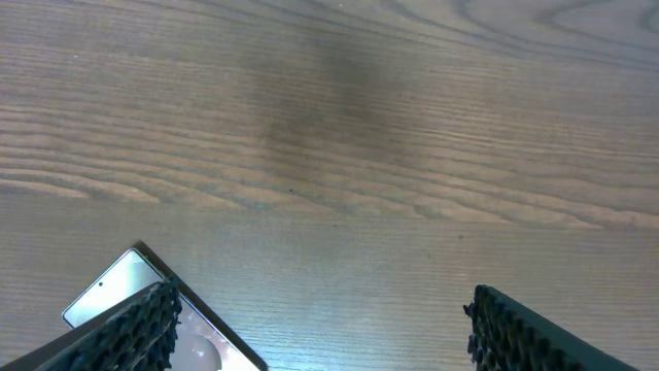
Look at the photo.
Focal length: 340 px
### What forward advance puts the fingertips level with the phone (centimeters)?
11.8 centimetres

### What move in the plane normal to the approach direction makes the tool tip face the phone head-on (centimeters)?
10.0 centimetres left / 17.3 centimetres down

